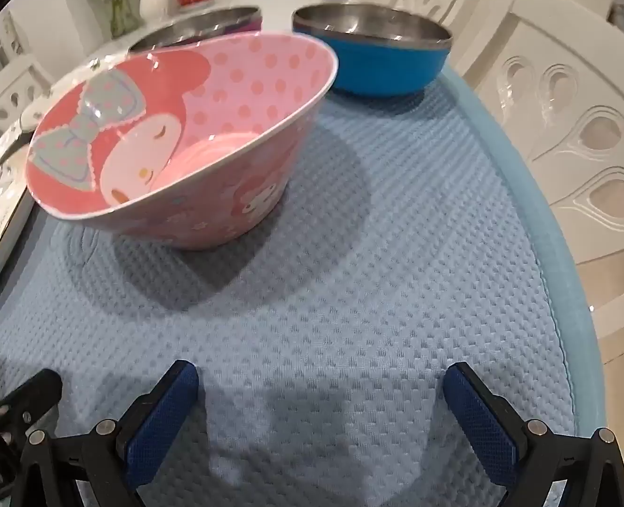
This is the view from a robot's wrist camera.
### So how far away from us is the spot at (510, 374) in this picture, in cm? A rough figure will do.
10cm.

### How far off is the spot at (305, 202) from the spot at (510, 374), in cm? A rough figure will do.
14cm.

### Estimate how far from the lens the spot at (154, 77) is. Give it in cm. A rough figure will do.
13cm.

